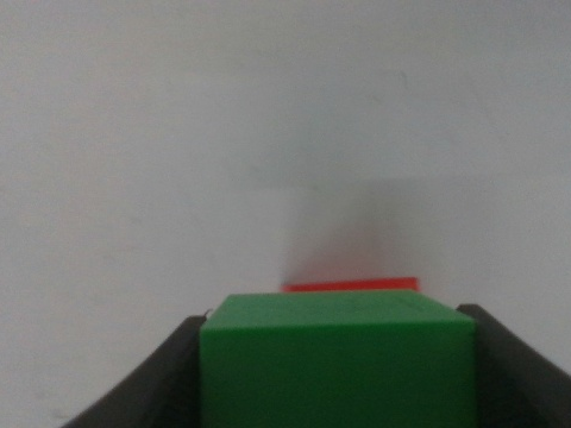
Q: I need to know which of the spot at (220, 25) and the green cube at (338, 364) is farther from the camera.
A: My answer is the spot at (220, 25).
Q: distance camera the spot at (58, 357)
A: 0.236 m.
Q: camera to the spot at (50, 340) distance pls
A: 0.237 m.
